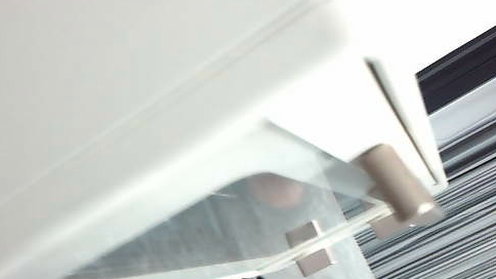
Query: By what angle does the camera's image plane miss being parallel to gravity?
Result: 16 deg
